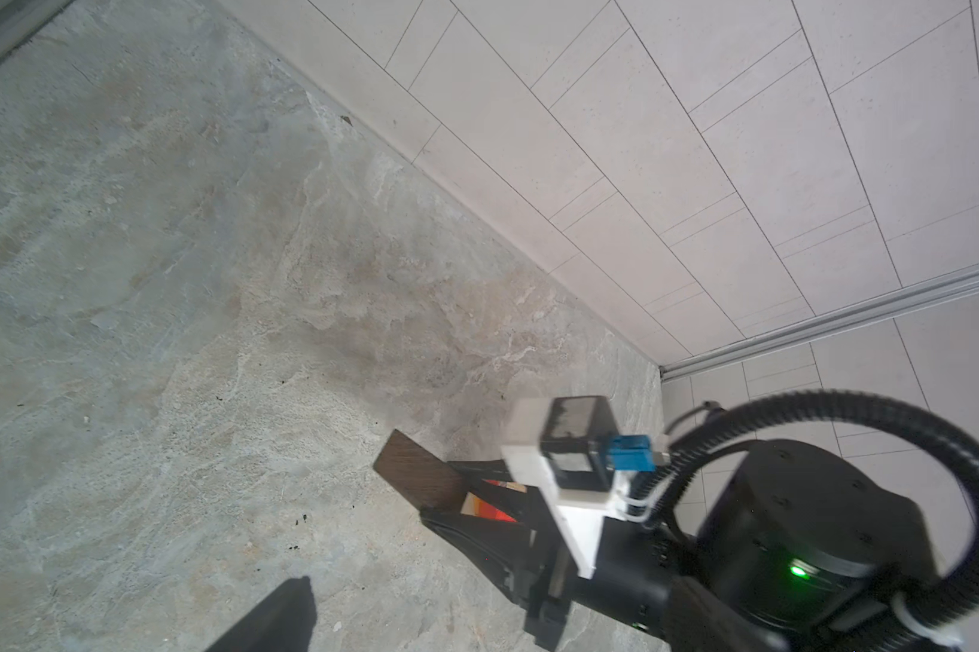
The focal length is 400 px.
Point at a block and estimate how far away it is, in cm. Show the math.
Position in the image: (418, 476)
Endpoints: (380, 451), (460, 505)
Size in pixels = √((460 − 380)² + (505 − 451)²) = 97 px
True size ≈ 6.3 cm
Distance from the camera = focal length × true size ÷ size in pixels = 400 × 6.3 ÷ 97 = 26.0 cm
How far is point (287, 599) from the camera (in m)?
0.084
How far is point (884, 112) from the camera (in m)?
0.500
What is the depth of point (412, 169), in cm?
63.6
